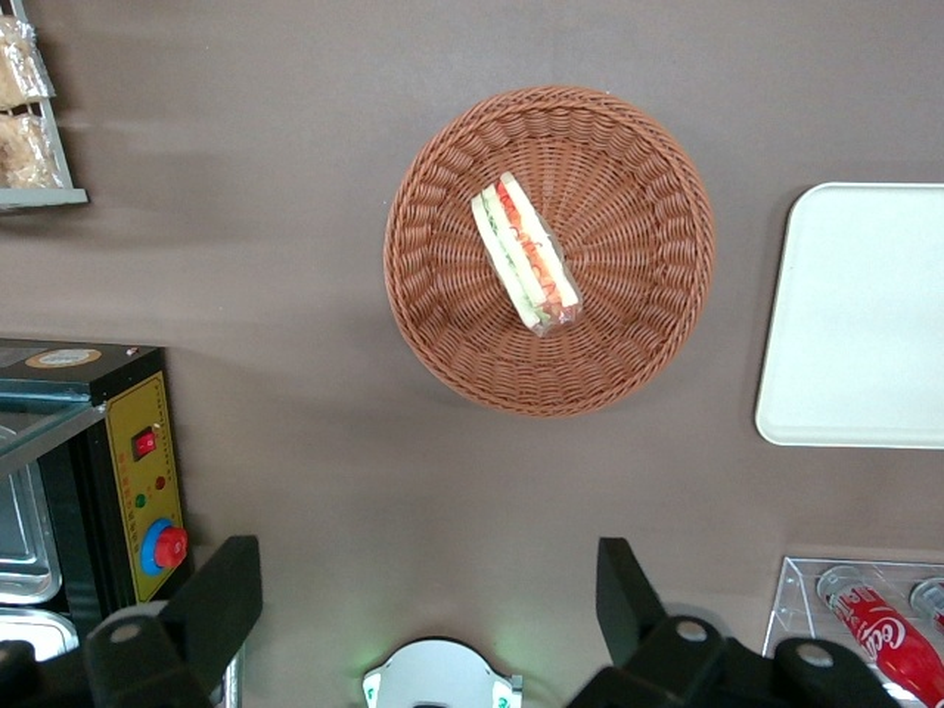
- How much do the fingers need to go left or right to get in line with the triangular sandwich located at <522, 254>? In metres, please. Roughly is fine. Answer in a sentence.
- For the fingers to line up with the triangular sandwich located at <522, 254>, the hand should shift 0.05m right.
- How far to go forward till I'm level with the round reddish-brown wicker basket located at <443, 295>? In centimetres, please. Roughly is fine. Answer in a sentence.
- Counting only the direction the gripper points, the round reddish-brown wicker basket located at <443, 295> is ahead of the jaw tips by 42cm.
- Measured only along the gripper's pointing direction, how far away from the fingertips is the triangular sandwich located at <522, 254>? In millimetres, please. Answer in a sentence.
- The gripper's remaining advance to be level with the triangular sandwich located at <522, 254> is 325mm.
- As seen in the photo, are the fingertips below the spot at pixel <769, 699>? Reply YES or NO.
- NO.
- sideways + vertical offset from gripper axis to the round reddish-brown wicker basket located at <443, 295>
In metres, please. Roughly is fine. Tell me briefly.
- Move 0.02m left and 0.05m up.
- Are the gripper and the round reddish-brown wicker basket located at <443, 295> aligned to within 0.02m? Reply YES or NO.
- NO.
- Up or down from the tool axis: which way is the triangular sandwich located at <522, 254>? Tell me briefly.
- Shift up.
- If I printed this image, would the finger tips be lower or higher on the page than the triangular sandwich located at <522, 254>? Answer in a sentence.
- In the image, the finger tips appear lower than the triangular sandwich located at <522, 254>.
